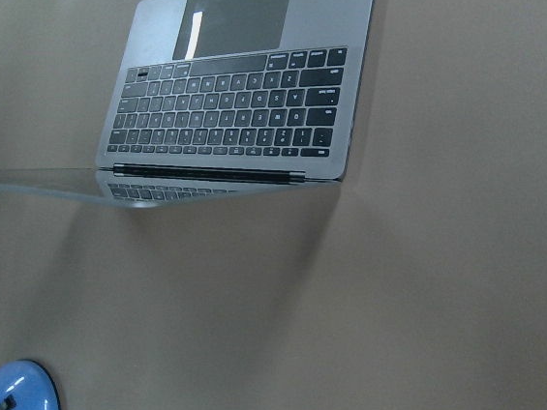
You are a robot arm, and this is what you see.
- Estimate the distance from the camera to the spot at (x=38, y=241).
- 546 millimetres
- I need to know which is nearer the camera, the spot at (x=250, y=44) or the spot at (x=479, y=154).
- the spot at (x=479, y=154)
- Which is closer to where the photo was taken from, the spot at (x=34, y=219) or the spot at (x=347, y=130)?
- the spot at (x=347, y=130)
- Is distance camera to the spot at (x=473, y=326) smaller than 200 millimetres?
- nope
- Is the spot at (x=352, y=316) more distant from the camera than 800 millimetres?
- nope
